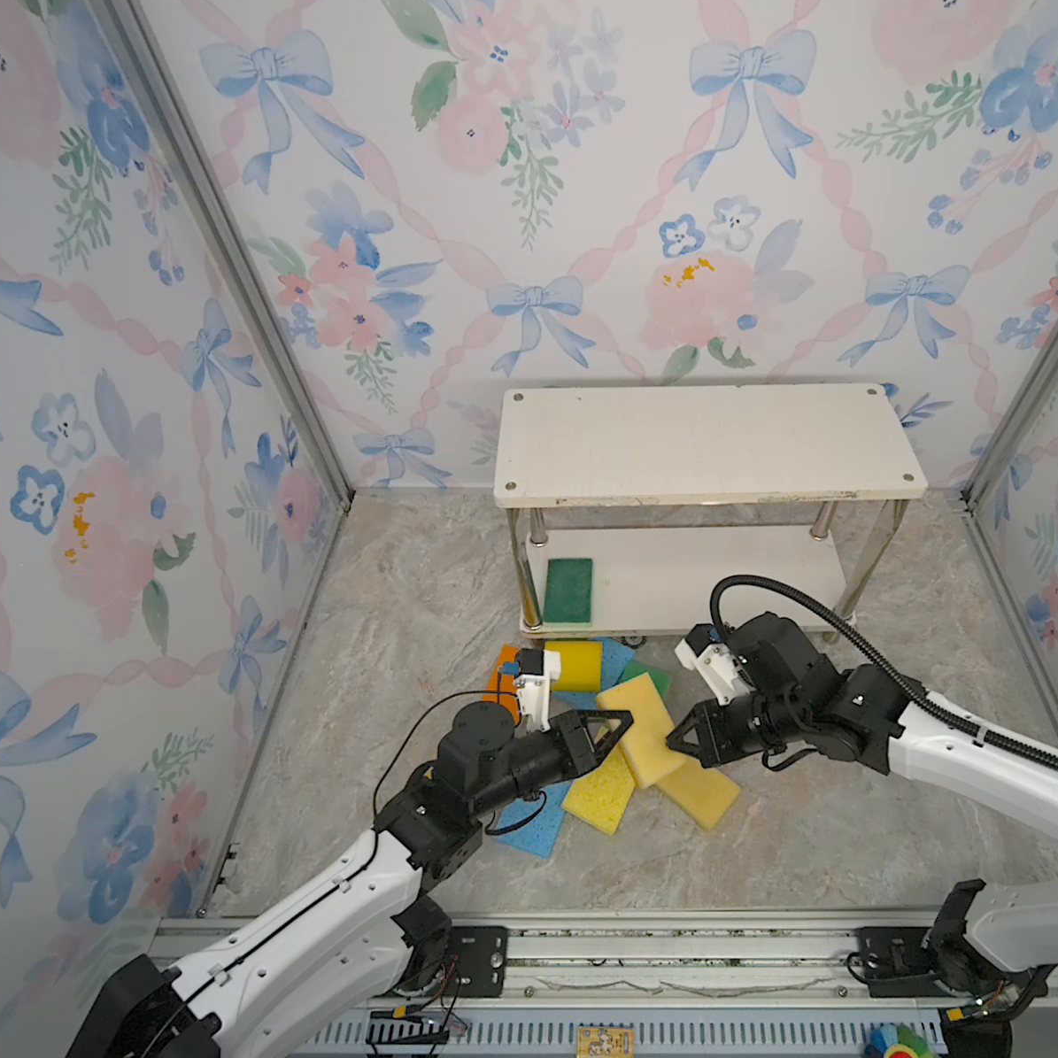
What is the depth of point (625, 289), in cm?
97.6
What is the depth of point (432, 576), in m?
1.11
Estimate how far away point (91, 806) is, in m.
0.67
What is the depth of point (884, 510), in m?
0.82
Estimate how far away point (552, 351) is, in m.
1.05
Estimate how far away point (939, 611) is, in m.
1.07
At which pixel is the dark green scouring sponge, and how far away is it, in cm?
(568, 584), 99.7 cm
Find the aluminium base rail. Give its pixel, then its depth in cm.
(516, 989), 74.5 cm
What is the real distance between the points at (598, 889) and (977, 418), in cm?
97.0
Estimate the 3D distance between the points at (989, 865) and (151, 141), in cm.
133.5
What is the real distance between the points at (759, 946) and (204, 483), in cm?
89.8
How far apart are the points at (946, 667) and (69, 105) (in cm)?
125.3
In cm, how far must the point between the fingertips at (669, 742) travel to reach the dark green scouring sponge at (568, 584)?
32.1
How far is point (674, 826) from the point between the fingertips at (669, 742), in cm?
16.5
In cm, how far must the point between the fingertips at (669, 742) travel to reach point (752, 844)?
20.6
